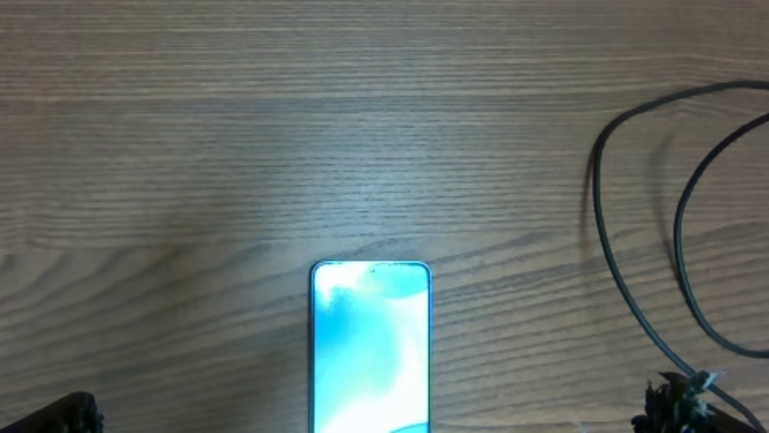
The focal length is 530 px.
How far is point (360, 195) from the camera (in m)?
0.340
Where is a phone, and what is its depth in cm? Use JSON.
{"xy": [370, 294], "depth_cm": 32.9}
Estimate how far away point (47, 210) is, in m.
0.310
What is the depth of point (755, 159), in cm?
38.6
